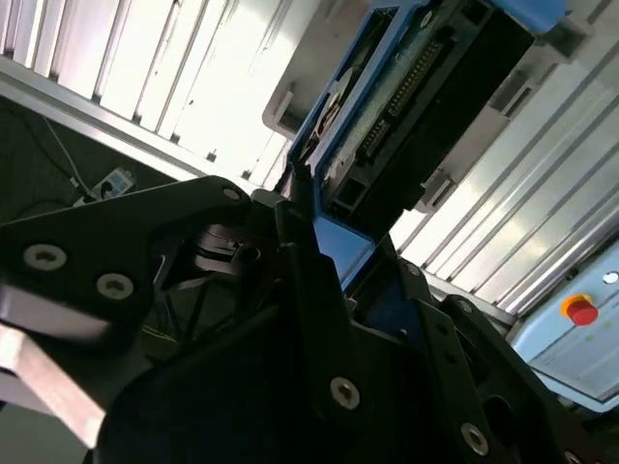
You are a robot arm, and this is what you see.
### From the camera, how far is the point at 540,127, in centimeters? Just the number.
38.3

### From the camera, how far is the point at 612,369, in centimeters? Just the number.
51.6

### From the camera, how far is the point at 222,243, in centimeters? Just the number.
10.6

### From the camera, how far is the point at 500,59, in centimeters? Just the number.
9.6

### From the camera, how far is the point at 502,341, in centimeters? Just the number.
10.8

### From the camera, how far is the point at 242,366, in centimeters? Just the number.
6.9

